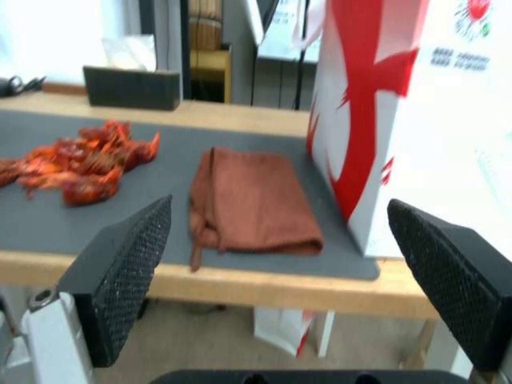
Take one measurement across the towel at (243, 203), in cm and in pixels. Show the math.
Real size ≈ 16.6 cm
Edges: (188, 211), (306, 195)
Apparent size = √((306 − 188)² + (211 − 195)²) = 119 px
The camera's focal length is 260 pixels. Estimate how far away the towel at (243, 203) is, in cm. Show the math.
Depth = focal length × real size / apparent size = 260 × 16.6 / 119 = 36.3 cm
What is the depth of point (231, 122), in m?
0.738
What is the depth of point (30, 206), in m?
0.323
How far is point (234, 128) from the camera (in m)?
0.689
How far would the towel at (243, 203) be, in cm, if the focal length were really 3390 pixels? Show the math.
Depth = focal length × real size / apparent size = 3390 × 16.6 / 119 = 472.9 cm
